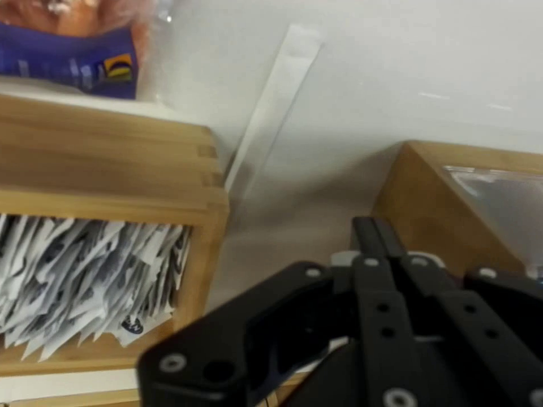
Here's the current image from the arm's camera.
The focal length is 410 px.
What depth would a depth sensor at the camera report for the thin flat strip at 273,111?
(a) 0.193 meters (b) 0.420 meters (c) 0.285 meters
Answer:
(a) 0.193 meters
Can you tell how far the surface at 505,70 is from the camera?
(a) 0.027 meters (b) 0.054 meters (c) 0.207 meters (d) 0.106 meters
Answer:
(c) 0.207 meters
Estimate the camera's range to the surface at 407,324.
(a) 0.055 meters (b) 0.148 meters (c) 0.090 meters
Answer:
(c) 0.090 meters
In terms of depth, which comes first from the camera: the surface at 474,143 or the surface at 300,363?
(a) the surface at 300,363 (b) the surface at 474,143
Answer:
(a) the surface at 300,363
